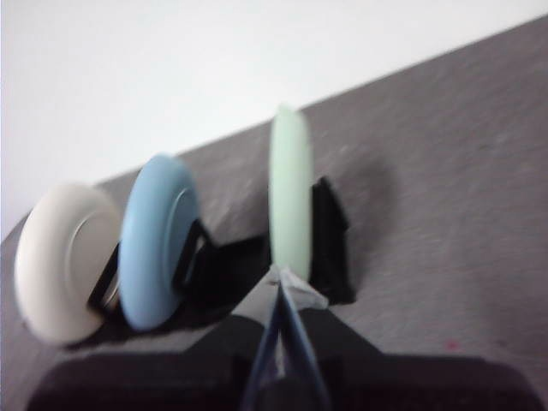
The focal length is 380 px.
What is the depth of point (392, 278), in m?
0.392
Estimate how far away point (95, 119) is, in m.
0.833
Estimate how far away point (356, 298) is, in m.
0.394
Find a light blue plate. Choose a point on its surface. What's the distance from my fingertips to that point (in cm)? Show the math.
Where the fingertips would meet: at (280, 278), depth ≈ 13.4 cm
Light blue plate: at (163, 203), depth ≈ 37.7 cm
Forward = object depth - fingertip depth = 37.7 - 13.4 = 24.3 cm
Right of the fingertips ≈ -11.5 cm
Down from the fingertips ≈ -2.7 cm
Total distance = √(forward² + right² + down²) = √(24.3² + (-11.5)² + (-2.7)²) = 27.0 cm
